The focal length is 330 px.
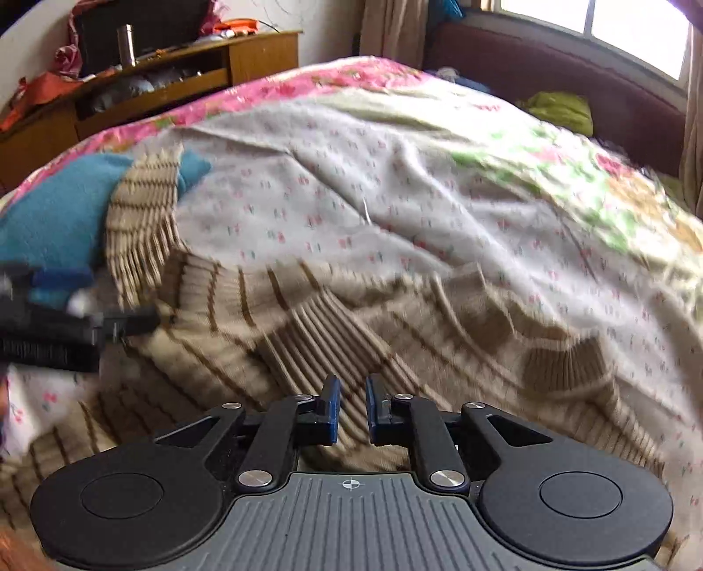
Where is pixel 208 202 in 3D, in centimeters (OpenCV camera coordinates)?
(-15.5, -10.8, 31.6)

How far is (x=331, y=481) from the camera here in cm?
5.6

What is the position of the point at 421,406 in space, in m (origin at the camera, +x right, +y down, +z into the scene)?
(0.020, 0.030, 0.091)

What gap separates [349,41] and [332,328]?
2435 millimetres

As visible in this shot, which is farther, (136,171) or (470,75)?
(470,75)

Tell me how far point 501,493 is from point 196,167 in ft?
1.393

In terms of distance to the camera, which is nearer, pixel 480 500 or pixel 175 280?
pixel 480 500

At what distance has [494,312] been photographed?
0.221 meters

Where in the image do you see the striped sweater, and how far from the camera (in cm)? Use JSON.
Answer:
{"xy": [360, 315], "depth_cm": 22.1}

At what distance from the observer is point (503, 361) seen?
21.3cm

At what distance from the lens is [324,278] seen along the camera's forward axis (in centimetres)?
25.6

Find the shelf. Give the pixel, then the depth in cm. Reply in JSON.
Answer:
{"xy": [175, 75], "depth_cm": 89.9}

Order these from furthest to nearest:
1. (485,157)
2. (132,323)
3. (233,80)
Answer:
(233,80)
(485,157)
(132,323)

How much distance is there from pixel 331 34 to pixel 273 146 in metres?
2.036

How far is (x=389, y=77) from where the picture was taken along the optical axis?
854 millimetres

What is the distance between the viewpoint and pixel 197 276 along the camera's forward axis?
208 mm

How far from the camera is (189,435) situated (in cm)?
7.2

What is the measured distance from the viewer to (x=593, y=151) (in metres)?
0.588

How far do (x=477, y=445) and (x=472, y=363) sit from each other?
5.83 inches
